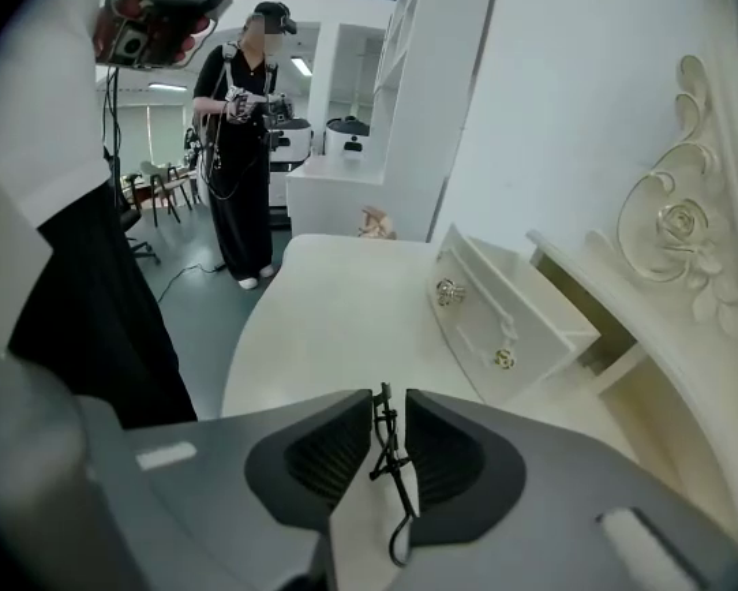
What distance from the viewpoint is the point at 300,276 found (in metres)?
0.250

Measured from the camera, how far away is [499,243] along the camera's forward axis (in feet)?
1.613

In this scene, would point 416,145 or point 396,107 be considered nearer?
point 396,107

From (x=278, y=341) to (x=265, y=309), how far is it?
0.045m

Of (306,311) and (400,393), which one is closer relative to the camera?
(400,393)

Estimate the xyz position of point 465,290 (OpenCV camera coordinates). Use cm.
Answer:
(8.6, -0.5, 17.0)

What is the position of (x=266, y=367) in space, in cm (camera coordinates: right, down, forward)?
(-8.6, 6.0, 16.0)

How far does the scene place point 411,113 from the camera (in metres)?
0.603

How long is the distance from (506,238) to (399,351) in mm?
481

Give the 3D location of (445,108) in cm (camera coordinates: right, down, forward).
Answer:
(27.1, -71.2, 58.6)

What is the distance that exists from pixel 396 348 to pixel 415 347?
1.9cm

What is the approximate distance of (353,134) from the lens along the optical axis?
1.653 metres

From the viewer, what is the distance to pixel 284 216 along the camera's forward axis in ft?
6.510

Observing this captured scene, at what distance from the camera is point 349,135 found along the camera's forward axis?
5.443 ft

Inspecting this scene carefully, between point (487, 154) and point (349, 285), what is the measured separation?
64.8cm

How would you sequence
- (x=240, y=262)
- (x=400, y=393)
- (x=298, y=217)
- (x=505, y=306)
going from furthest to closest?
(x=240, y=262) → (x=298, y=217) → (x=400, y=393) → (x=505, y=306)

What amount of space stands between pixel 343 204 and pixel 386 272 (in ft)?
2.116

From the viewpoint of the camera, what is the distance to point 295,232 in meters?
0.875

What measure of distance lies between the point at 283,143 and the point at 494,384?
7.517 ft

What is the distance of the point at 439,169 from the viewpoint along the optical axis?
29.24 inches

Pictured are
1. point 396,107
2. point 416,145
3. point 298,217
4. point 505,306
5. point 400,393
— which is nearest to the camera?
point 505,306

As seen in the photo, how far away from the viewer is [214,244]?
68.50 inches

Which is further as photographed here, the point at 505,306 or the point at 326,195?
the point at 326,195
